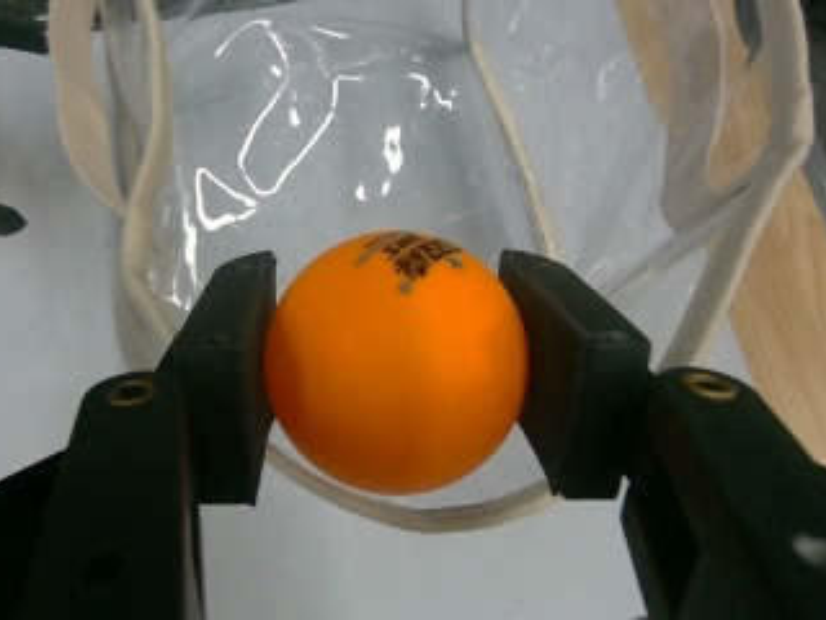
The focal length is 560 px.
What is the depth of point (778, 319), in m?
0.358
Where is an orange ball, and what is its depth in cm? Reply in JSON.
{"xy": [393, 360], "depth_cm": 8.1}
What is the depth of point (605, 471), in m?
0.081
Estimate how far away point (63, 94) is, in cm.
18.0
